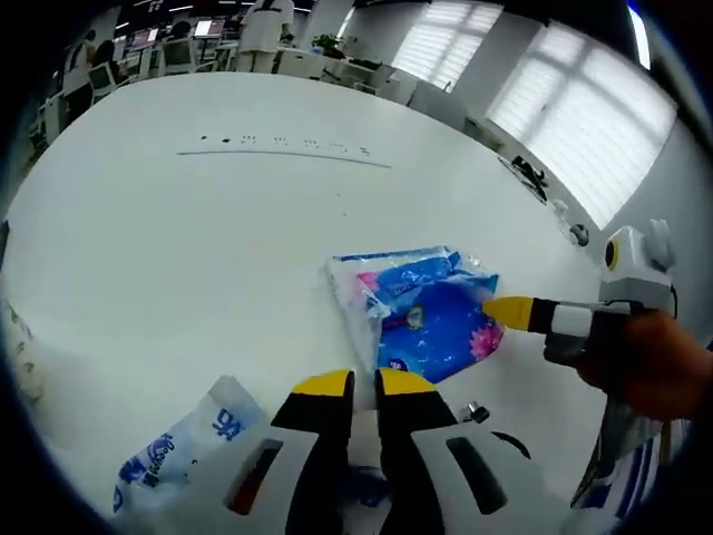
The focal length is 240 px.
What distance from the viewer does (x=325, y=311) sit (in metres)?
0.146

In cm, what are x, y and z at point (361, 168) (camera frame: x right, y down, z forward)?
(-0.3, -12.2, 28.0)

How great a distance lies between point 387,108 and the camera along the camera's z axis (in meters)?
0.631

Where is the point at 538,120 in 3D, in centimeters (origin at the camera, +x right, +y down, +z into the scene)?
(175.1, -145.4, 152.6)

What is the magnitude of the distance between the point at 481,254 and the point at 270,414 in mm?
277

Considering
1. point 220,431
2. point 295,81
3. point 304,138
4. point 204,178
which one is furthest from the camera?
point 295,81

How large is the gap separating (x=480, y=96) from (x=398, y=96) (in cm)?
109.4

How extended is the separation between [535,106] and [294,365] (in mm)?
2812

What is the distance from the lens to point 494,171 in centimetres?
69.0

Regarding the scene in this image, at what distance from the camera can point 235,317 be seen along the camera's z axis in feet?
0.393

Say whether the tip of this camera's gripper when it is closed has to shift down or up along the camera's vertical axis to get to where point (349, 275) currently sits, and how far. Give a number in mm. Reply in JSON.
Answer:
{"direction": "up", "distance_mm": 44}

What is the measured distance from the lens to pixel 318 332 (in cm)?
13.5

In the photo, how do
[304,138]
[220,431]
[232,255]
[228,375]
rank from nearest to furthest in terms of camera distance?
[220,431] → [228,375] → [232,255] → [304,138]

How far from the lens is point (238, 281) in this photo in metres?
0.133

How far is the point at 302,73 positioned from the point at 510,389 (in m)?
3.125

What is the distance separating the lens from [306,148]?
0.866 ft

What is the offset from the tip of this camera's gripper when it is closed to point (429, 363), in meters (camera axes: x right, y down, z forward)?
(0.047, 0.015, 0.021)

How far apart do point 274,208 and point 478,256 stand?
23.1 centimetres

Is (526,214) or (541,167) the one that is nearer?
(526,214)

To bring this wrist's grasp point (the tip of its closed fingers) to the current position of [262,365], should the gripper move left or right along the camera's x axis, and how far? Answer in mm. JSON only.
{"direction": "left", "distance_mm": 52}

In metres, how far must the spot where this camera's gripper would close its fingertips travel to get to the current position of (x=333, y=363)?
0.016

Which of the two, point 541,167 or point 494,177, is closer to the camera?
point 494,177

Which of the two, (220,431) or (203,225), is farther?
(203,225)

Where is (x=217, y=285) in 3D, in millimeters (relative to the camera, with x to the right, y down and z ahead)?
(-90, 12, 125)

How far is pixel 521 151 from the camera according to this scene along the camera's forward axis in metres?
1.793

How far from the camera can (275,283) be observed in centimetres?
14.4

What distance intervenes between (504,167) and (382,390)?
1.162 meters
